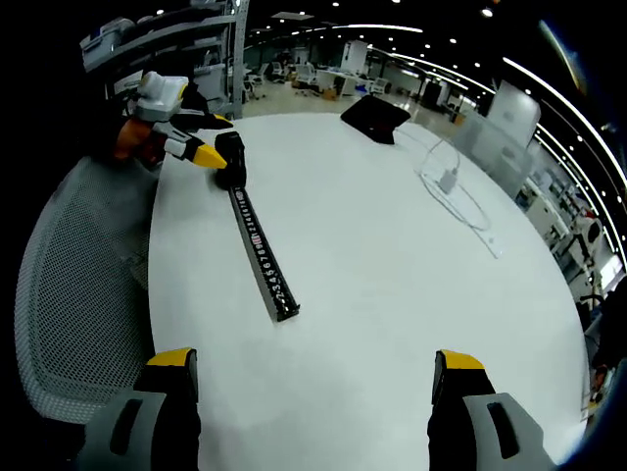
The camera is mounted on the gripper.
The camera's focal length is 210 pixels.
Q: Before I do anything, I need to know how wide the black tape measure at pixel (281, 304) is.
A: Maybe 2.8 cm.
